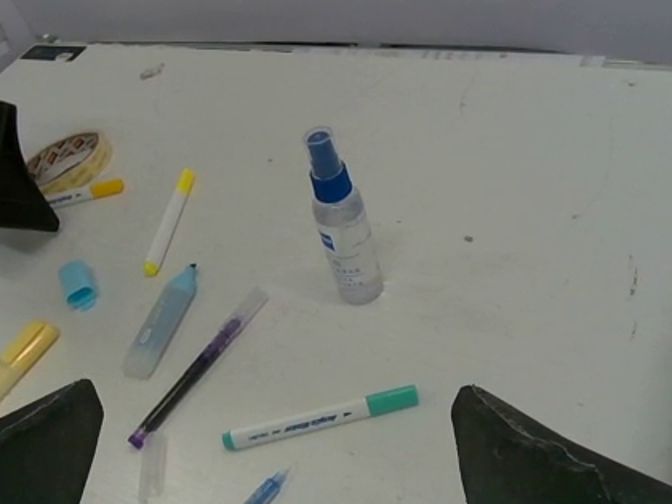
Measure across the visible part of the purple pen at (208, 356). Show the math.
Actual span ≈ 14.2 cm
Edge pixels: (134, 446), (263, 291)
Apparent span = √((263 − 134)² + (446 − 291)²) = 202 px
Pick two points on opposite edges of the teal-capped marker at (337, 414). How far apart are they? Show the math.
Actual span ≈ 12.1 cm
Edge pixels: (225, 444), (417, 394)
Apparent span = √((417 − 225)² + (444 − 394)²) = 198 px
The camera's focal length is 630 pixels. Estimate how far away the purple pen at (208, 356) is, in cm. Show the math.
Distance from the camera = focal length × actual span ÷ apparent span = 630 × 14.2 ÷ 202 = 44.3 cm
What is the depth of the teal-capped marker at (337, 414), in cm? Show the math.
Distance from the camera = focal length × actual span ÷ apparent span = 630 × 12.1 ÷ 198 = 38.5 cm
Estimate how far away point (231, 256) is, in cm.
49.9
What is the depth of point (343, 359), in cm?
41.1
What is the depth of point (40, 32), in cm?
90.5
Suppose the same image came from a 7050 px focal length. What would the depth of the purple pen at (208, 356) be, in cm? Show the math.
Distance from the camera = focal length × actual span ÷ apparent span = 7050 × 14.2 ÷ 202 = 495.6 cm
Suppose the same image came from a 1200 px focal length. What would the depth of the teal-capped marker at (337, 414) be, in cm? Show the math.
Distance from the camera = focal length × actual span ÷ apparent span = 1200 × 12.1 ÷ 198 = 73.3 cm
